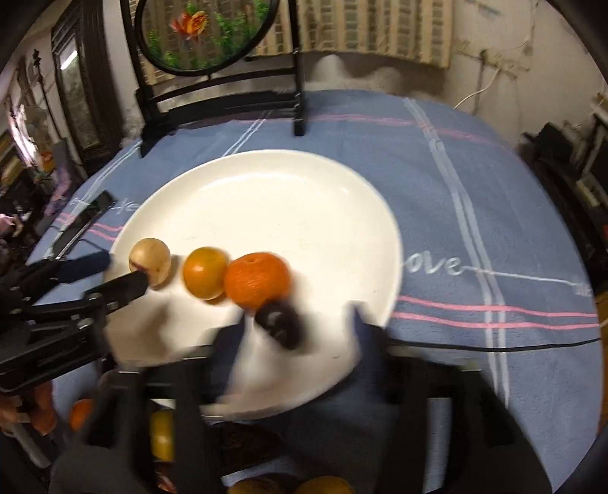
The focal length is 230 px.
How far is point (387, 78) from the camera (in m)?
0.74
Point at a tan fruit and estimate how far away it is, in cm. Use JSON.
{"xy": [149, 261], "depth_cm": 15.5}
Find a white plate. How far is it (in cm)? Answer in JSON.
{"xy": [266, 198], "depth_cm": 23.4}
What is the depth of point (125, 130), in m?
1.07
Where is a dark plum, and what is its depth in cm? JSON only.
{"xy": [280, 322], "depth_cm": 12.1}
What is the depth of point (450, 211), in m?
0.20
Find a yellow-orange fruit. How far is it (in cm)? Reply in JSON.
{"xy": [205, 272], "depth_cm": 14.8}
